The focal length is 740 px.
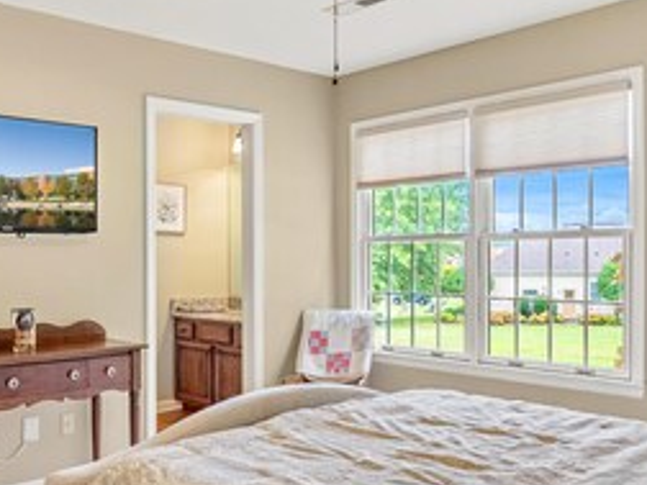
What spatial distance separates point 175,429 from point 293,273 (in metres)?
2.99

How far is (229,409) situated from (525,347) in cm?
251

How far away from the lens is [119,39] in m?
4.21

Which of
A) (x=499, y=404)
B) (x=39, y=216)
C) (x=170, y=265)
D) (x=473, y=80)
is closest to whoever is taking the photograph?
(x=499, y=404)

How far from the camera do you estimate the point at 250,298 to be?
494cm

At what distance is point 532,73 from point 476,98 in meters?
0.38

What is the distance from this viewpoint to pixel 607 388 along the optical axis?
3966 mm

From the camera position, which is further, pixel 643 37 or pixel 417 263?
pixel 417 263

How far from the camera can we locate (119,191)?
4182 millimetres

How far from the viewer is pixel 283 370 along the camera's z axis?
16.8 feet

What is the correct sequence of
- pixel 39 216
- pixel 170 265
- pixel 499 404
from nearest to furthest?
1. pixel 499 404
2. pixel 39 216
3. pixel 170 265

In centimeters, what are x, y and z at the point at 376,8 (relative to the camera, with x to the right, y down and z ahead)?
(26, -123, 400)

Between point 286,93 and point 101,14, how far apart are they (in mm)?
1518

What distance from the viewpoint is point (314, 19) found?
4.14 meters

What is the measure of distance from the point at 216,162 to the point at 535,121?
3.13 meters

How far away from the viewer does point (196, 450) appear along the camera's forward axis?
197 centimetres

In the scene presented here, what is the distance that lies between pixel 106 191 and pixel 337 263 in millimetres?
1895

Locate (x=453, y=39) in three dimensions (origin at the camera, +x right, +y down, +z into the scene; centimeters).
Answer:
(76, -122, 460)

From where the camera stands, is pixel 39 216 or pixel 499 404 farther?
pixel 39 216

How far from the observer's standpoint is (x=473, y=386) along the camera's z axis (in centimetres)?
455

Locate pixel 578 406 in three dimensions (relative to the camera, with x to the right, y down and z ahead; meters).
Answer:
(1.35, 0.89, 4.07)

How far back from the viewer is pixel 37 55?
12.7 feet

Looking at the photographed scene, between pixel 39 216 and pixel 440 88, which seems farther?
pixel 440 88
